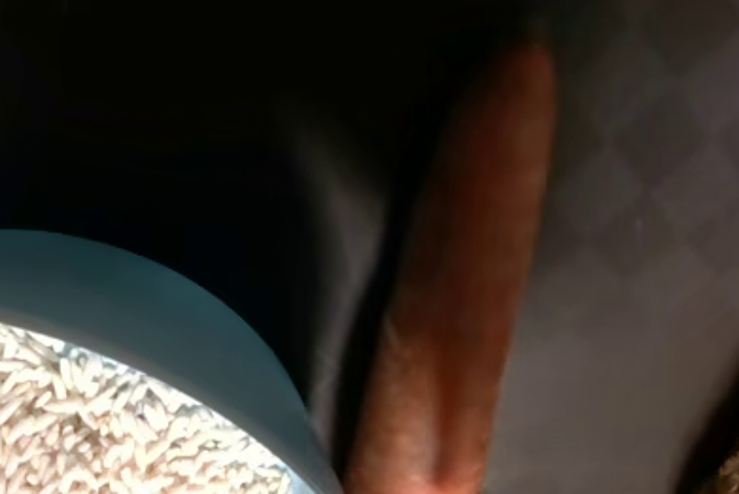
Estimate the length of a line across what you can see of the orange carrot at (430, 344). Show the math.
True size ≈ 2.1 cm
Endpoints: (382, 333), (503, 363)
Size in pixels = √((503 - 382)² + (363 - 333)²) = 125 px
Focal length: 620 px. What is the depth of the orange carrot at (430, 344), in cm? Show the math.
Distance from the camera = focal length × true size / size in pixels = 620 × 2.1 / 125 = 10.4 cm
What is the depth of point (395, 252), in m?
0.11
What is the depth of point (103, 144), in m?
0.10
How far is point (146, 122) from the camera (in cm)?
9.7
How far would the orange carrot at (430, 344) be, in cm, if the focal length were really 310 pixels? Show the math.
Distance from the camera = focal length × true size / size in pixels = 310 × 2.1 / 125 = 5.2 cm
